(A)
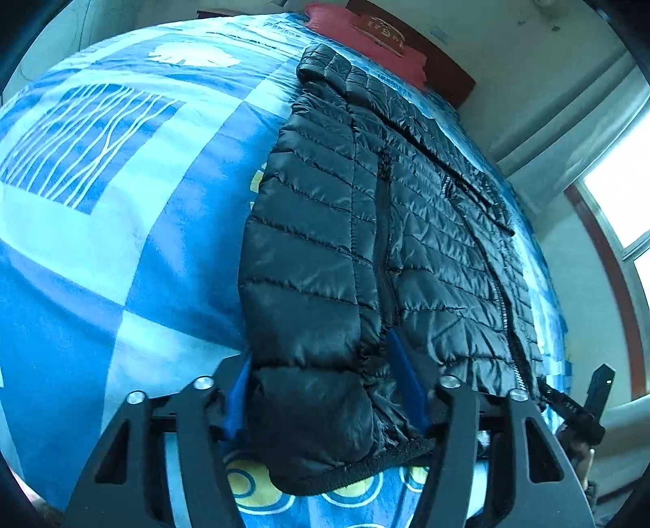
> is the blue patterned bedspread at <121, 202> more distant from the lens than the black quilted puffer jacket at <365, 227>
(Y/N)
N
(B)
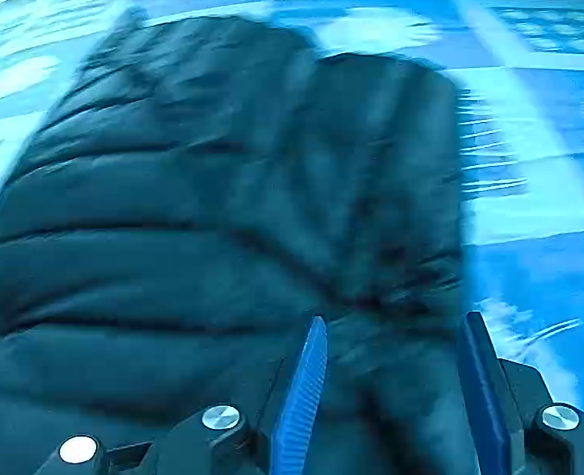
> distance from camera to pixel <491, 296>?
Approximately 27.0 centimeters.
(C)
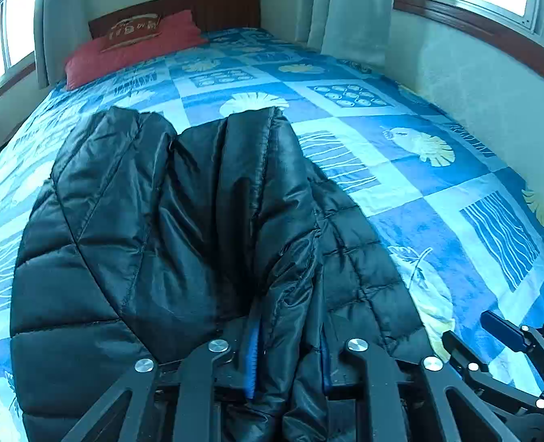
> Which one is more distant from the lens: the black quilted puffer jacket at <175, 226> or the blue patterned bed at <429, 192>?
The blue patterned bed is further.
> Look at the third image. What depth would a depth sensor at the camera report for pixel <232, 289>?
Close to 15.1 centimeters.
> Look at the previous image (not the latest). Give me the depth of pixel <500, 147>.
About 35.6 centimeters.
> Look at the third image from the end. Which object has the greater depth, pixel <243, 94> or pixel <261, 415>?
Pixel <243, 94>.
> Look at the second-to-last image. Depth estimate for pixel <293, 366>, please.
Looks like 9.2 centimeters.
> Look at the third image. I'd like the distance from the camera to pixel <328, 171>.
Its depth is about 32.9 centimeters.
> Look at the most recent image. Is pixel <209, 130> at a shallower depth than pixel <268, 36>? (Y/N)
Y
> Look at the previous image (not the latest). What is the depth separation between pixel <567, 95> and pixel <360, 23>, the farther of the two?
15.0 centimeters.
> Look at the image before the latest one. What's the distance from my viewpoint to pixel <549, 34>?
Its depth is about 48.9 centimeters.
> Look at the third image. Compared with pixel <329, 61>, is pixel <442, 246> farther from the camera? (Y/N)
N
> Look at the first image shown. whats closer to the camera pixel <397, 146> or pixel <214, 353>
That would be pixel <214, 353>.
